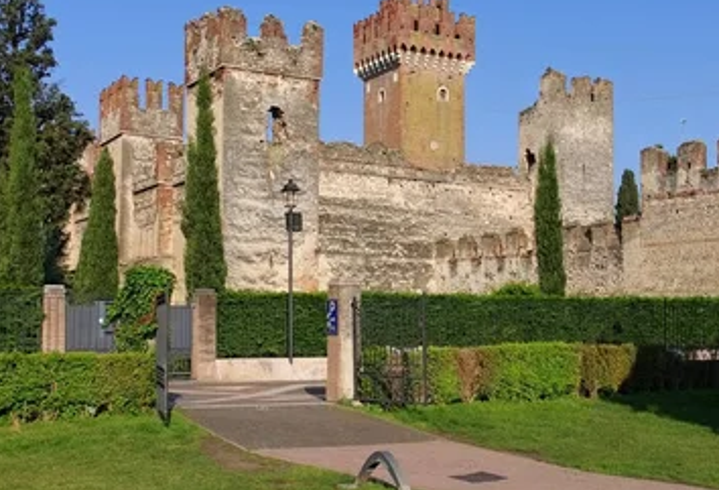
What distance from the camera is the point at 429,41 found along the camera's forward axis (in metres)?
59.5

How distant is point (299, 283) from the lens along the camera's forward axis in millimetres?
38152

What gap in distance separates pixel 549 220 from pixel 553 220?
135 millimetres

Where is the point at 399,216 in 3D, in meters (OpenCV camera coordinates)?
(1.54, -1.11, 44.33)

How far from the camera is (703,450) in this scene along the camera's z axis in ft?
47.4

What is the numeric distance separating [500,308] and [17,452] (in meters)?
15.1

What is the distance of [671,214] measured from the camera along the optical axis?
131ft

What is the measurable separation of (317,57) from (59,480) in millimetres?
27842

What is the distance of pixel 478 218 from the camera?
4742 cm

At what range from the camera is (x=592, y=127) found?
51.5 meters

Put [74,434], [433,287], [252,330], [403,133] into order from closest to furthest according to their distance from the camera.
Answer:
1. [74,434]
2. [252,330]
3. [433,287]
4. [403,133]

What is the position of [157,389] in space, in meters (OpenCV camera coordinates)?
(-3.11, 2.22, 17.92)

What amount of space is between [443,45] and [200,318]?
120 ft

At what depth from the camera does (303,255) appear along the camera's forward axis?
38.6 metres

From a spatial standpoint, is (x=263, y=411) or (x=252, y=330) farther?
(x=252, y=330)

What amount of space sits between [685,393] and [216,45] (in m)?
20.5

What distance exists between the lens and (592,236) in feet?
142

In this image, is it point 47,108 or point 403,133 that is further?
point 403,133

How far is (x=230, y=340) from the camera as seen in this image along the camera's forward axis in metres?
27.2

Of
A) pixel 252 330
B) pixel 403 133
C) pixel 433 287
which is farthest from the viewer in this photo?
pixel 403 133

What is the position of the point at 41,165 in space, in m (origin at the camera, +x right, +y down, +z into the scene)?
(-13.02, -3.27, 47.66)

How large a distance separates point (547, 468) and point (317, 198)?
2718 cm

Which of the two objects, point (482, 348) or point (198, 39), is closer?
point (482, 348)
